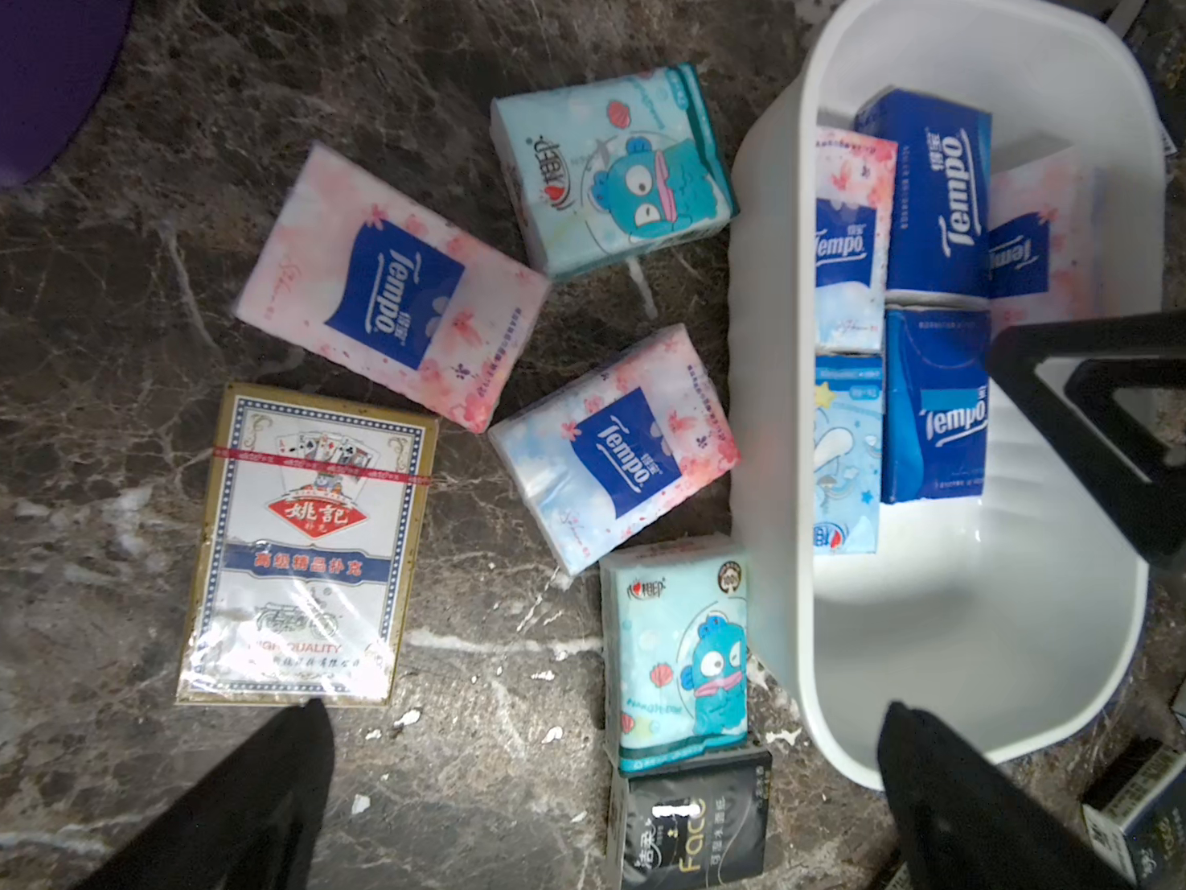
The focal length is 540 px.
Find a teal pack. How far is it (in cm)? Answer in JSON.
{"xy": [670, 587], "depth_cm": 18.9}
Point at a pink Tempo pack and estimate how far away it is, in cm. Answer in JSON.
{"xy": [376, 286], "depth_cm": 15.4}
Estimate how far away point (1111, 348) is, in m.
0.154
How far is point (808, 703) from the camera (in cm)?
16.6
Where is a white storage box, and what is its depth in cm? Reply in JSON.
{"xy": [982, 624], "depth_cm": 24.8}
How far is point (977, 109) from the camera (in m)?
0.215
